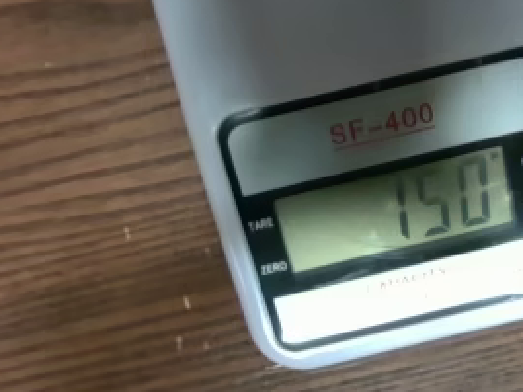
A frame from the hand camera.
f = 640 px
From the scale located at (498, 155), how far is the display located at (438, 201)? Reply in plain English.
About 0.7 inches apart.
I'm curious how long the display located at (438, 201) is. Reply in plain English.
Approximately 2.0 inches.
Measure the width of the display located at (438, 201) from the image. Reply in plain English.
About 0.7 inches.
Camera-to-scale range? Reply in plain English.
Depth: 5.5 inches.
